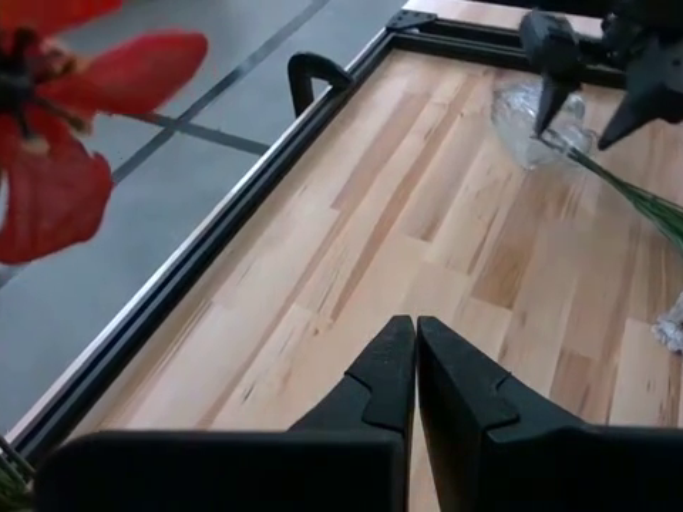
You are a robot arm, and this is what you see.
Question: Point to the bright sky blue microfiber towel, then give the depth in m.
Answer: not in the image

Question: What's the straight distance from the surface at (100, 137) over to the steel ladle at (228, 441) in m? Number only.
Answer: not in frame

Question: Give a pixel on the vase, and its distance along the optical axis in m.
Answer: (518, 134), 0.48 metres

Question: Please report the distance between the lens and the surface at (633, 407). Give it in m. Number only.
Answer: 0.32

